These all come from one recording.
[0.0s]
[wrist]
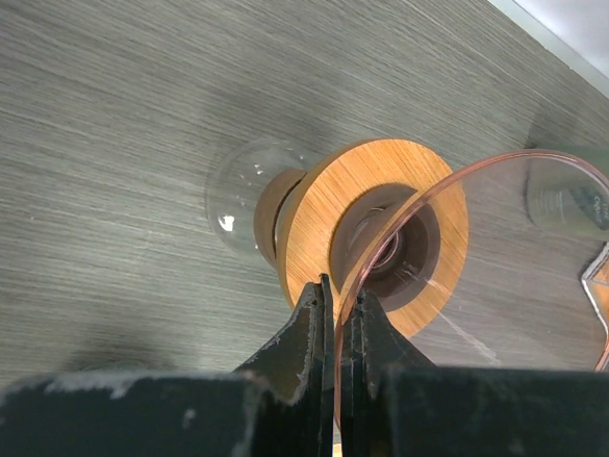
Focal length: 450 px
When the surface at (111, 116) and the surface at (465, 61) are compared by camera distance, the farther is the surface at (465, 61).
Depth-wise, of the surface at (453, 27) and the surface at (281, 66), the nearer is the surface at (281, 66).
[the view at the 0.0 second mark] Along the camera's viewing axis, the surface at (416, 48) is 35 cm out.
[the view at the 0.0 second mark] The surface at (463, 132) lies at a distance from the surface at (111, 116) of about 28 cm.
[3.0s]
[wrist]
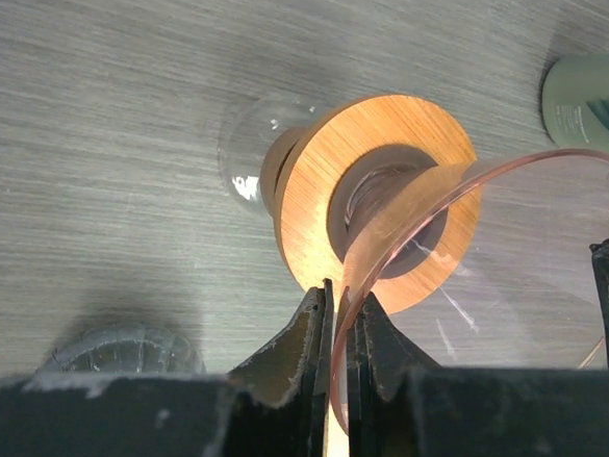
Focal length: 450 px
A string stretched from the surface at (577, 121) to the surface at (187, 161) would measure 31 cm.
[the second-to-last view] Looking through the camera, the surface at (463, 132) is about 39 cm away.
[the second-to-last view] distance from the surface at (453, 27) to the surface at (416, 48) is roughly 4 cm
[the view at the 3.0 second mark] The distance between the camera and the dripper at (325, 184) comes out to 17 cm.
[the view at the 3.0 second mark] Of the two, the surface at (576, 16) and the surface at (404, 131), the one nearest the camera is the surface at (404, 131).
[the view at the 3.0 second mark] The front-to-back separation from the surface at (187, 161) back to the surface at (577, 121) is 5 cm.
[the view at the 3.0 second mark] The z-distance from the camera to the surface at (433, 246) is 17 cm.
